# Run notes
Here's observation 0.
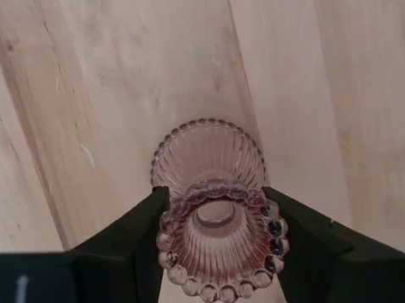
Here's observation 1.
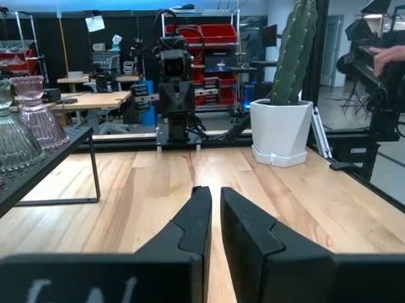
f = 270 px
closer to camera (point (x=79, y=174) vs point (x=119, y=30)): point (x=79, y=174)
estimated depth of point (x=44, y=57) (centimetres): 417
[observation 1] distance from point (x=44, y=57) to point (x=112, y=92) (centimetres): 223
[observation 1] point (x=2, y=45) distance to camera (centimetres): 387
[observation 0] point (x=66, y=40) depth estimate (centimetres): 16
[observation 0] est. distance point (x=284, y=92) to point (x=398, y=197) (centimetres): 10
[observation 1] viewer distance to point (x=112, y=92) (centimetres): 280
